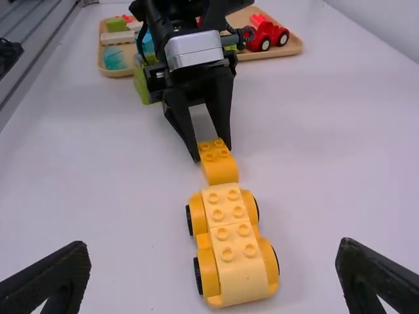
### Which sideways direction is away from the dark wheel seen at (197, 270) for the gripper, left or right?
right

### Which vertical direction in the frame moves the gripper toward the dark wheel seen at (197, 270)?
down

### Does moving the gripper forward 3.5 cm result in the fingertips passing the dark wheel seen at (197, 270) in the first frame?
nope

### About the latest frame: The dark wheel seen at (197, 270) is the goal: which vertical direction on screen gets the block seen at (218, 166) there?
down

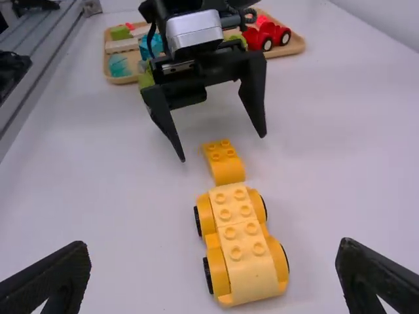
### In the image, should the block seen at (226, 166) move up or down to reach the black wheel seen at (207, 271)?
down

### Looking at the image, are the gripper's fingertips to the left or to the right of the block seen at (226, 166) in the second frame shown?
left

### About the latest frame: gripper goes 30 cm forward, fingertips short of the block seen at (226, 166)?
nope

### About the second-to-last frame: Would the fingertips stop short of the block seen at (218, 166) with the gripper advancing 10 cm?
yep

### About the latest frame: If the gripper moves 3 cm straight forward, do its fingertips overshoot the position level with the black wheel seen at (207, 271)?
nope

